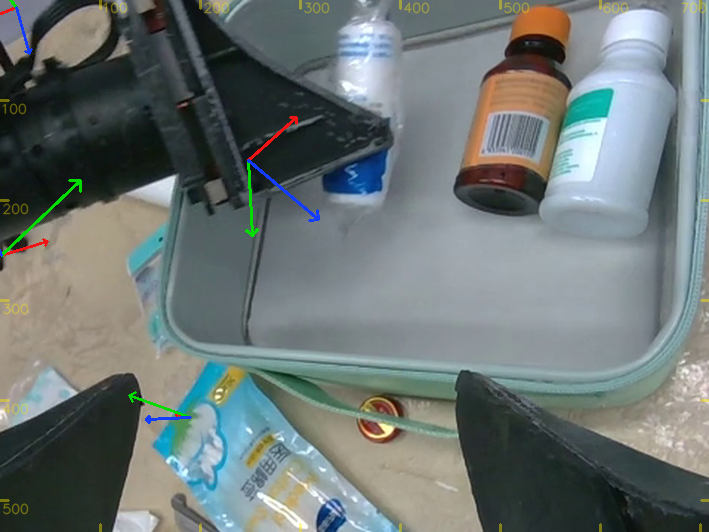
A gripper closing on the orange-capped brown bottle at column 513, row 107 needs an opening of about 4.1 centimetres.
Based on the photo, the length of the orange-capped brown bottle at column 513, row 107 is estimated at 10.5 centimetres.
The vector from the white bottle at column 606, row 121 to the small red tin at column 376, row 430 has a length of 18.8 centimetres.
